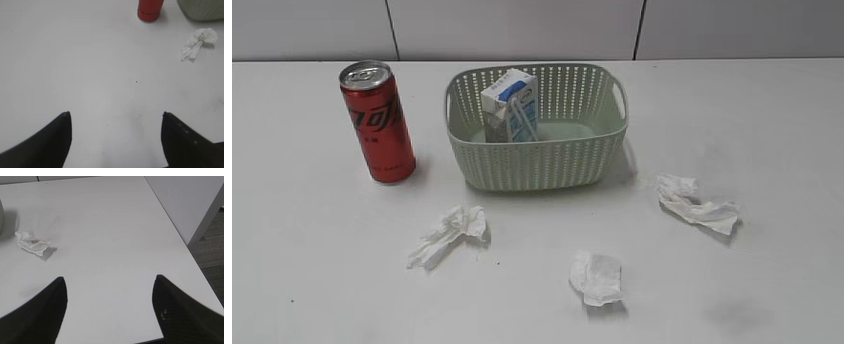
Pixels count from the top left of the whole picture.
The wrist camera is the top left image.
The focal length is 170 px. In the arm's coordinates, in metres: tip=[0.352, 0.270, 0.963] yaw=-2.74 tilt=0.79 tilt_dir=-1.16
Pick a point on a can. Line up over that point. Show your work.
Can: at (150, 10)
Going straight down, the gripper lands at: (114, 143)
Offset right in the picture ≈ 0.083 m
Offset up in the picture ≈ 0.288 m
Picture right, in the arm's axes = (cos(yaw), sin(yaw)) = (cos(-2.74), sin(-2.74)) = (-0.920, -0.391)
Picture up, in the arm's axes = (-sin(yaw), cos(yaw)) = (0.391, -0.920)
Move = offset right · picture right + offset up · picture up = 0.083 · (-0.920, -0.391) + 0.288 · (0.391, -0.920) = (0.036, -0.297) m
Goal = tip + move = (0.352, 0.270) + (0.036, -0.297) = (0.388, -0.027) m
Distance to move = √(0.036² + (-0.297)²) = 0.299 m
Lined up before the move (within 0.02 m)? 0.299 ≥ 0.02, so no
